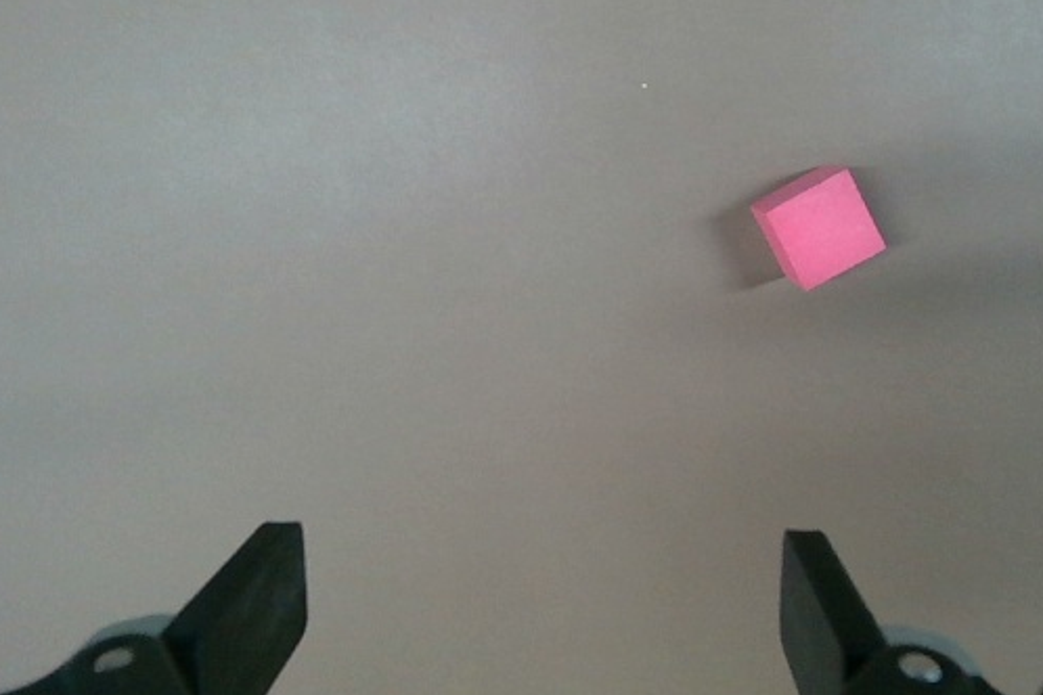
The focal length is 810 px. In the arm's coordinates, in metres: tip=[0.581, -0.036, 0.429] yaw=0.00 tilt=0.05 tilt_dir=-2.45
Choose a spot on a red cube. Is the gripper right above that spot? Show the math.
Red cube: at (817, 227)
Spot straight below the gripper: (602, 284)
Offset right in the picture ~ 0.143 m
Offset up in the picture ~ 0.042 m
Picture right, in the arm's axes = (cos(yaw), sin(yaw)) = (cos(0.00), sin(0.00)) = (1.000, 0.000)
Picture up, in the arm's axes = (-sin(yaw), cos(yaw)) = (0.000, 1.000)
Move = offset right * picture right + offset up * picture up = 0.143 * (1.000, 0.000) + 0.042 * (0.000, 1.000) = (0.143, 0.042) m
Goal = tip + move = (0.581, -0.036) + (0.143, 0.042) = (0.724, 0.006) m
Length of the move = sqrt(0.143**2 + 0.042**2) = 0.149 m
Lined up (within 0.02 m)? 0.149 >= 0.02, so no
